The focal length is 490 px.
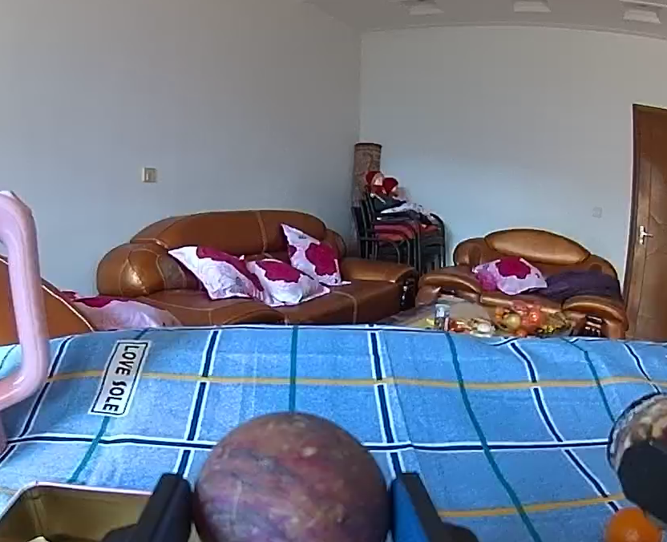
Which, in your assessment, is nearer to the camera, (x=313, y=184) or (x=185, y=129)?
(x=185, y=129)

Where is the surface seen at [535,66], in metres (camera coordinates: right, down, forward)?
(1.824, -1.905, 3.921)

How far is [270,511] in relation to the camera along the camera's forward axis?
0.093m

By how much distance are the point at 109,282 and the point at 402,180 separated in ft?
9.910

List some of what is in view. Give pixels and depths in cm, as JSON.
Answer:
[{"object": "round purple passion fruit", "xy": [292, 518], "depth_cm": 9.2}, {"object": "tin tray", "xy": [47, 510], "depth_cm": 21.3}, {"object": "blue checked bench", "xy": [464, 406], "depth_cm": 40.7}]

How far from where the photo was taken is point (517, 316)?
6.624 feet

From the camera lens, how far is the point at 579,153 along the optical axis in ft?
12.550

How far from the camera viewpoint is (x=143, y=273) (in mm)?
2299

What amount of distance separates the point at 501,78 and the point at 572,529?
450.2 cm

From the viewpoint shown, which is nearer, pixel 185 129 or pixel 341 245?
pixel 185 129

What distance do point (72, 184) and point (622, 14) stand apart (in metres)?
4.196

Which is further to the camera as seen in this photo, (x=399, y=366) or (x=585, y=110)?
(x=585, y=110)

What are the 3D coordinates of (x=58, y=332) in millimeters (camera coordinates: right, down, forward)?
(-626, 121, 988)

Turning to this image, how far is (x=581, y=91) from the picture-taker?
375.7cm

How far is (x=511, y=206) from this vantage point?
412.2 centimetres

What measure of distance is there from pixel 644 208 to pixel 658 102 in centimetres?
98.5

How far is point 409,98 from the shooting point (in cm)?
450.3

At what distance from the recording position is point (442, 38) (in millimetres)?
4278
